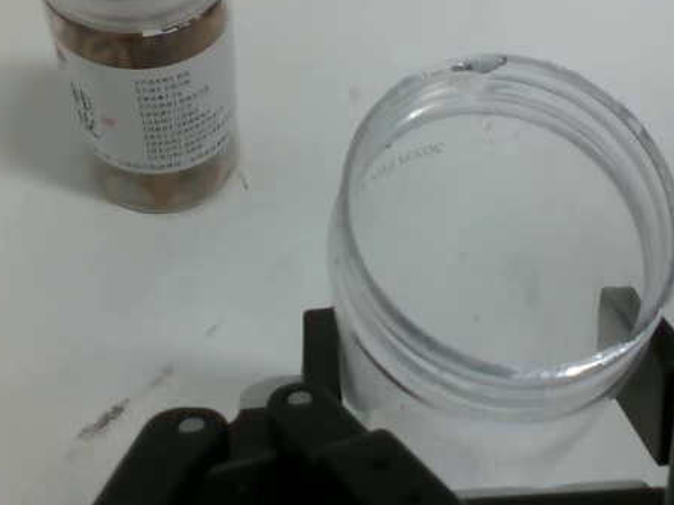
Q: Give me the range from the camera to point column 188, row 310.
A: 35 centimetres
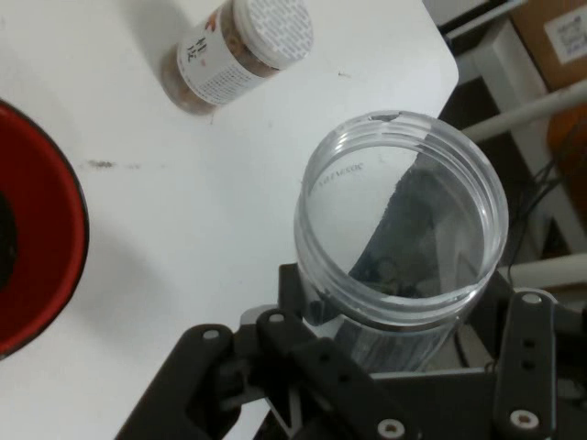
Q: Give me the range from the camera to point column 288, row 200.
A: 53 centimetres
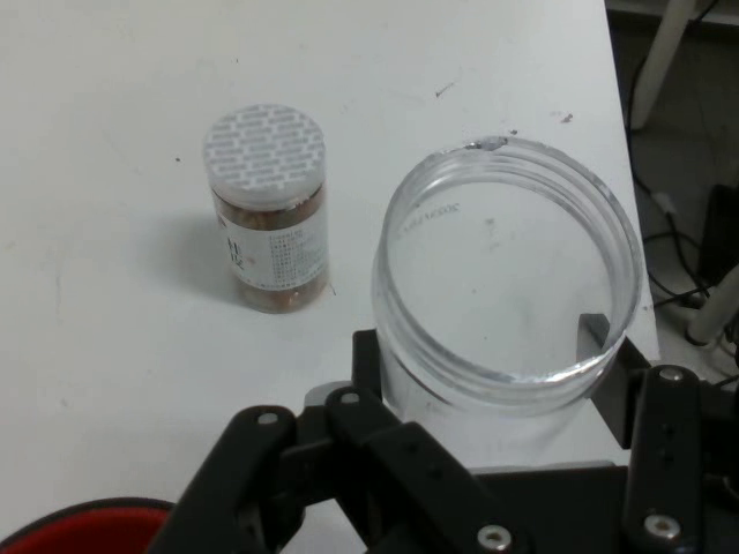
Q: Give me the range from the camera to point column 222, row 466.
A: 12 centimetres
